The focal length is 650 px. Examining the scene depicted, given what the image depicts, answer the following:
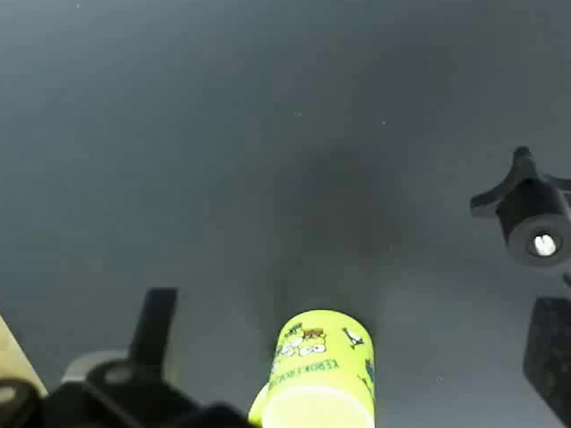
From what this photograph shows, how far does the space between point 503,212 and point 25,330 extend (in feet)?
1.720

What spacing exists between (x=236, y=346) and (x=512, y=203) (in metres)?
0.398

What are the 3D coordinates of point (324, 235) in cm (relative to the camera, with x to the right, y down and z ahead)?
(3.1, 1.8, 53.8)

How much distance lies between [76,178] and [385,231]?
0.260 m

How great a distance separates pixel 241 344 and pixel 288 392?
12.3 centimetres

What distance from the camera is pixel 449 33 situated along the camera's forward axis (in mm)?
448

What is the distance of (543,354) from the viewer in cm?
15.8

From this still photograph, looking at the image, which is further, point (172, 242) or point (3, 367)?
point (3, 367)

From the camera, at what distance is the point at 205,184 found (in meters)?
0.528

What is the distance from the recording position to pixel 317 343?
1.765ft

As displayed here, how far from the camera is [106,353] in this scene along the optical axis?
590mm

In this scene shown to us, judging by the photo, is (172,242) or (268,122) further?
(172,242)

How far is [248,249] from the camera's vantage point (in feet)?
1.821

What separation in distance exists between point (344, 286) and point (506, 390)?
180 mm

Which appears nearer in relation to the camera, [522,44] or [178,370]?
[522,44]

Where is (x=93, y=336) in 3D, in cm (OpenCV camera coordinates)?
(-19.1, 12.2, 63.1)

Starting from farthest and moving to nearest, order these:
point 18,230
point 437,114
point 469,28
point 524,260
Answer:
point 18,230 → point 437,114 → point 469,28 → point 524,260

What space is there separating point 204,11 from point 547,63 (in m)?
0.233

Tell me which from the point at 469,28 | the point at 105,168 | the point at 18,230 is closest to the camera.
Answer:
the point at 469,28

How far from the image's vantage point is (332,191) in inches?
20.38

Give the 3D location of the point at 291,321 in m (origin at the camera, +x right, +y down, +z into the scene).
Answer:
(0.005, 0.097, 0.581)

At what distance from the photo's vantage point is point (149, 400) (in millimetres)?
104

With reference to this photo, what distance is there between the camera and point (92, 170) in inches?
21.08
